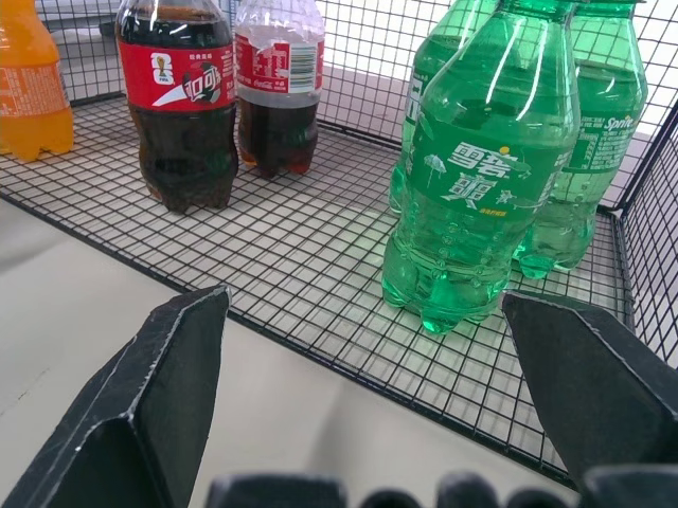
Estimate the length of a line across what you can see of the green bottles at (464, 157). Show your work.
Physical size ≈ 6.0 cm
Opposite edges: (412, 146), (556, 179)
Apparent size = √((556 − 412)² + (179 − 146)²) = 148 px
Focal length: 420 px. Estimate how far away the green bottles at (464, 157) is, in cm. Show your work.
Distance = focal length × physical size ÷ apparent size = 420 × 6.0 ÷ 148 = 17.0 cm
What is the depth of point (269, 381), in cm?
18.8
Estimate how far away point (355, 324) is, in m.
0.225
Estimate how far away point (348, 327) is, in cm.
22.3
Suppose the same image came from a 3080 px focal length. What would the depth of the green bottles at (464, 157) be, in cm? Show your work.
Distance = focal length × physical size ÷ apparent size = 3080 × 6.0 ÷ 148 = 124.9 cm
